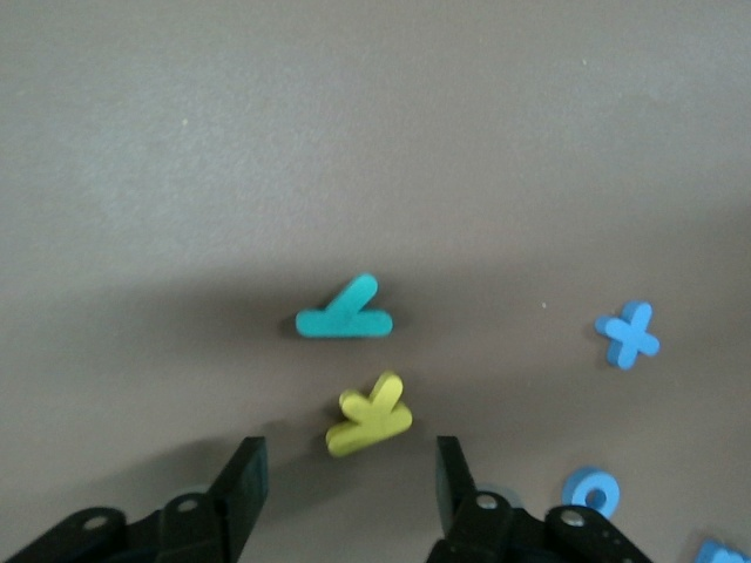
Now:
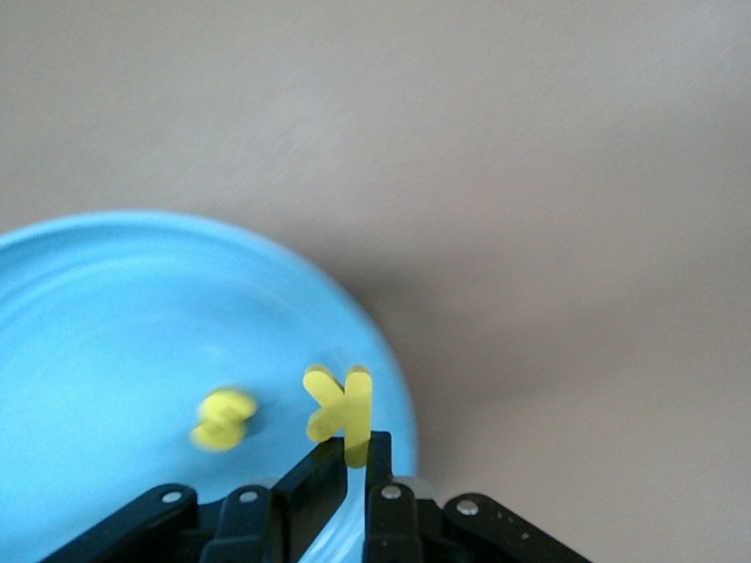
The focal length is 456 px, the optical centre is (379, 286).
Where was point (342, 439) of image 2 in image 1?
moved
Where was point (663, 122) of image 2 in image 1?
[72, 221]
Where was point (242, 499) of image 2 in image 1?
on the gripper
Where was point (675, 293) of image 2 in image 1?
[111, 460]
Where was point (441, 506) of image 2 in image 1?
on the gripper
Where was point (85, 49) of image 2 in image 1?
out of view
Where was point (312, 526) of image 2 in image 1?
on the gripper
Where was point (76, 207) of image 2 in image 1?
out of view
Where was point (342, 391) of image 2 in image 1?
moved
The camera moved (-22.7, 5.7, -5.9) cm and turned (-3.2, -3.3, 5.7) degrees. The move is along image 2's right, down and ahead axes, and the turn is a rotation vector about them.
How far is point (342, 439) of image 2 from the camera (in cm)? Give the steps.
In image 1: it moved, so can't triangulate
Depth by eye ≈ 15.4 cm
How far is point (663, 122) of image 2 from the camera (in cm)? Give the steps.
In image 1: (72, 221)
Lens distortion: small
Without the rotation = (72, 221) rotated by (3.2, 3.3, -5.7) degrees = (101, 226)
Parallax in x = 101 - 663 = -562 px
Pixels from centre = 101 - 379 = -278 px
Depth = (focal length · move right - pixels from centre · move ahead) / parallax = (456 · (-22.7) - (-278) · (-5.9)) / (-562) = (-10351.2 - 1640.2) / (-562) = -11991.4 / (-562) = 21.3 cm
